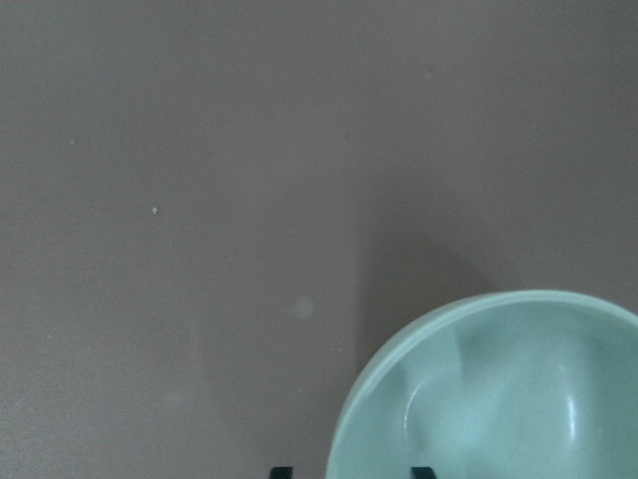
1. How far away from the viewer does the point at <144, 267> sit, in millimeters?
About 186 mm from the camera.
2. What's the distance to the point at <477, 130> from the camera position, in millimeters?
Roughly 195 mm from the viewpoint.
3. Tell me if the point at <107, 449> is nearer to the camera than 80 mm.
no
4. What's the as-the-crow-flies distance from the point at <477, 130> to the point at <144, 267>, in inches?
~5.8 in
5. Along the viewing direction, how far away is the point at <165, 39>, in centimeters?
Around 18.2 cm.
